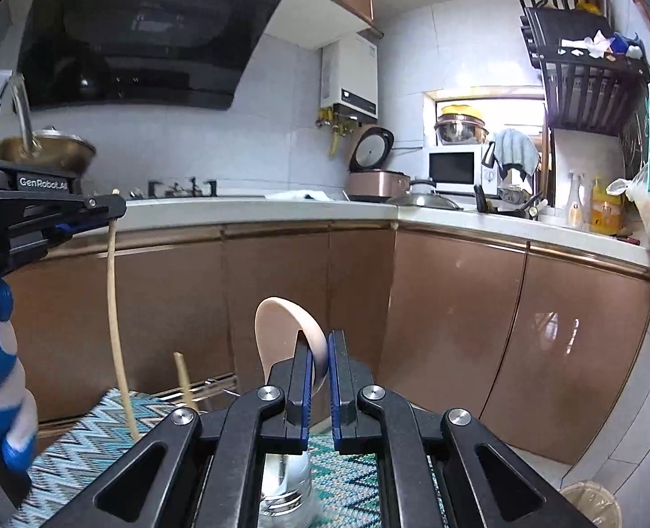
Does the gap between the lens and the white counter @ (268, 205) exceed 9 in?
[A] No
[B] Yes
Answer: [B] Yes
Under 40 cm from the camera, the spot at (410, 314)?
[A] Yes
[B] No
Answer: [B] No
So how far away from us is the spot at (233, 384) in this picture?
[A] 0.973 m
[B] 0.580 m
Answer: [B] 0.580 m
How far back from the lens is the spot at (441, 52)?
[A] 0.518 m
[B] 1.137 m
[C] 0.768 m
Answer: [B] 1.137 m
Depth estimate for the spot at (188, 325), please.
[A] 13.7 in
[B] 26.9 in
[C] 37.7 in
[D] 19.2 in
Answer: [D] 19.2 in
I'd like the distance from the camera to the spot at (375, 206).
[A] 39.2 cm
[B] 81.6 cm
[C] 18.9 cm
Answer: [B] 81.6 cm
